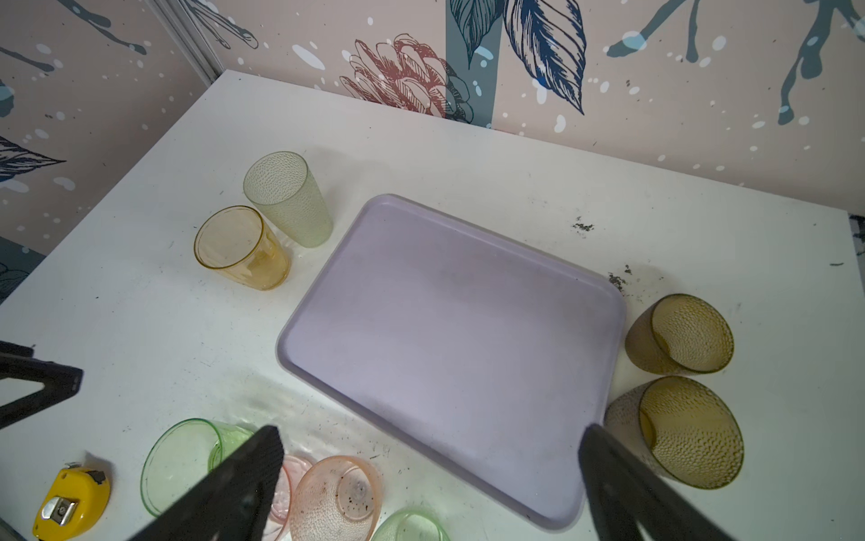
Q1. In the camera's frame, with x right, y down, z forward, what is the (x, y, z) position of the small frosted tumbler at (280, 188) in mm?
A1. -208, -99, 419

